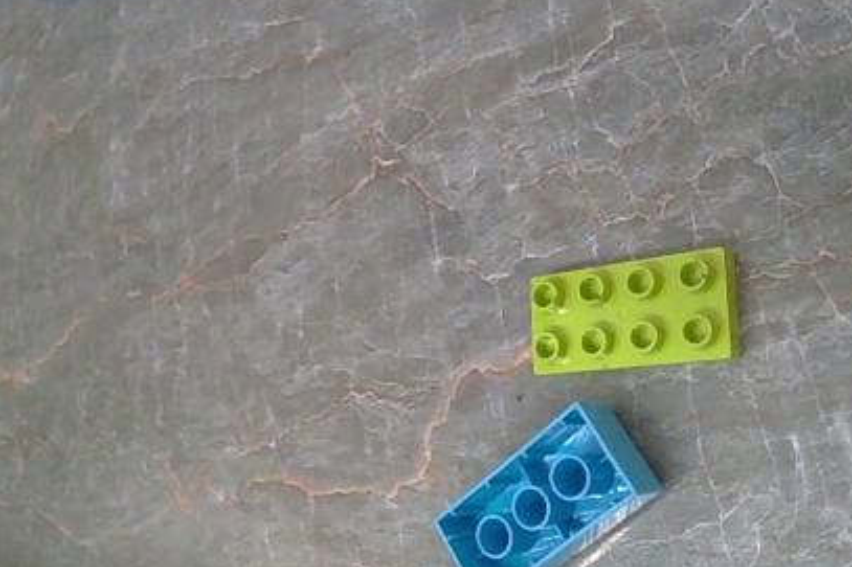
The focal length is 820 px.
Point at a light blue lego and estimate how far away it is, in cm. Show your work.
Pixel: (580, 478)
Edges: (511, 459), (576, 551)
Size in pixels = sqrt((576 - 511)^2 + (551 - 459)^2) = 113 px
Physical size: about 3.4 cm
Depth = focal length * physical size / size in pixels = 820 * 3.4 / 113 = 24.7 cm
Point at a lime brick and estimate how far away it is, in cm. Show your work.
Pixel: (664, 310)
Edges: (533, 322), (735, 301)
Size in pixels = sqrt((735 - 533)^2 + (322 - 301)^2) = 203 px
Physical size: about 6.4 cm
Depth = focal length * physical size / size in pixels = 820 * 6.4 / 203 = 25.9 cm
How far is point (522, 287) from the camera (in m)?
0.276
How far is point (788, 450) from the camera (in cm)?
22.2
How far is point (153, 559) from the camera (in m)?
0.378
